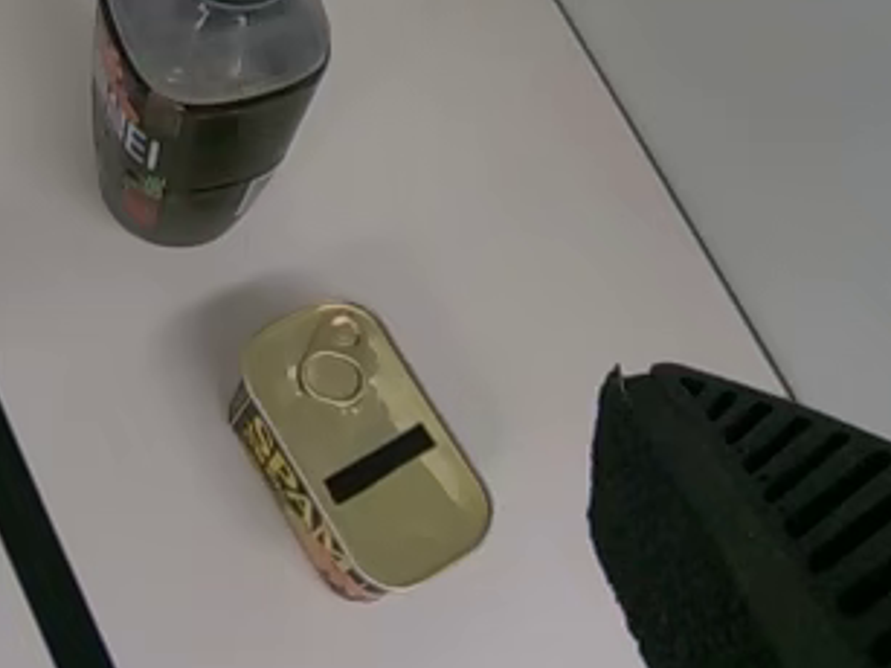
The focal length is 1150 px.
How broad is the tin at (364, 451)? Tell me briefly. Close to 0.063 m.
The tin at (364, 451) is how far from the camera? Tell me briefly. Roughly 0.389 m.
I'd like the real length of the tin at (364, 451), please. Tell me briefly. around 0.102 m
